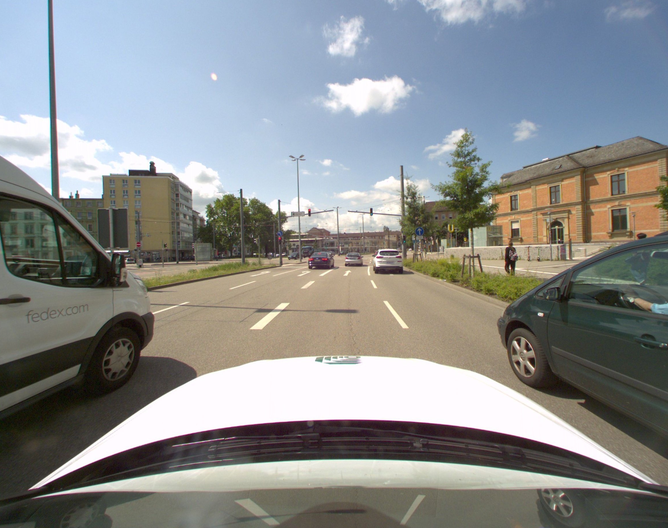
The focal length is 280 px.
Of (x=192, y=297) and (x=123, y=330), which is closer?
(x=123, y=330)

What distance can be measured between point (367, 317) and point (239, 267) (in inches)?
758

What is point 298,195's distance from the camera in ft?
125

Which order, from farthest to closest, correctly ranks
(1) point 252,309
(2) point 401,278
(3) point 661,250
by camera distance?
(2) point 401,278 > (1) point 252,309 > (3) point 661,250

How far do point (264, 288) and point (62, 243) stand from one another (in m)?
9.44

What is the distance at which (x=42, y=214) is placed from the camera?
239 cm

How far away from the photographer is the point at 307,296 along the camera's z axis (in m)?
9.42

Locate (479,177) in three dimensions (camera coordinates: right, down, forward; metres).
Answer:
(5.63, -3.31, 10.68)

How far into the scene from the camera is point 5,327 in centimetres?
208

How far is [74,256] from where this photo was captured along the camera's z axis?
105 inches

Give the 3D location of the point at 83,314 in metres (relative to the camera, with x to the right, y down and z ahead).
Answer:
(-2.44, 0.48, 2.74)

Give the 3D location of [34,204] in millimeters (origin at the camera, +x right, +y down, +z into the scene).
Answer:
(-2458, -485, 2264)

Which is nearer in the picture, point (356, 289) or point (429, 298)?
point (429, 298)

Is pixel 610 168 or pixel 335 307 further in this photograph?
pixel 610 168

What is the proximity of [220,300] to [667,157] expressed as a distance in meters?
45.1

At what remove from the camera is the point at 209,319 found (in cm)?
643

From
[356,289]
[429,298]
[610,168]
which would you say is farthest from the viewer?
[610,168]

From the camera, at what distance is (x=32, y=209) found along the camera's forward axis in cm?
230

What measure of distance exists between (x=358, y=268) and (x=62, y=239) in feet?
76.2

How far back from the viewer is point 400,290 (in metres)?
10.8

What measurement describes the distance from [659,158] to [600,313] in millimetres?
43709

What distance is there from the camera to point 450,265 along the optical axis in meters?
14.5

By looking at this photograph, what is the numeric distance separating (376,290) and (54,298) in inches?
370
